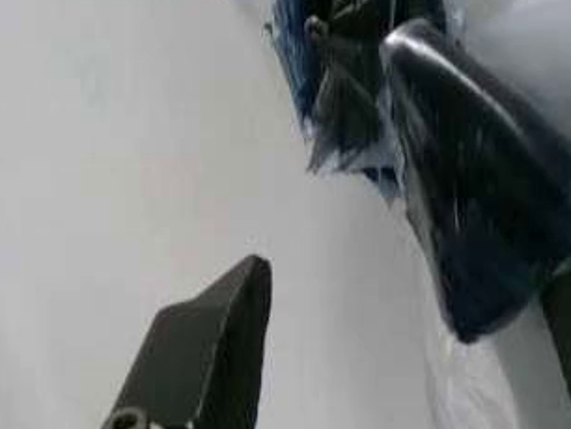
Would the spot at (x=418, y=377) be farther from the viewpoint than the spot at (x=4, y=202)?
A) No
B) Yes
A
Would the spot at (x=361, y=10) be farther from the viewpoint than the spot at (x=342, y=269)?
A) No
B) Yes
A
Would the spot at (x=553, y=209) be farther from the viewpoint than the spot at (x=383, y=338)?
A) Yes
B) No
B
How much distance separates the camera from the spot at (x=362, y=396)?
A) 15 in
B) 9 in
B
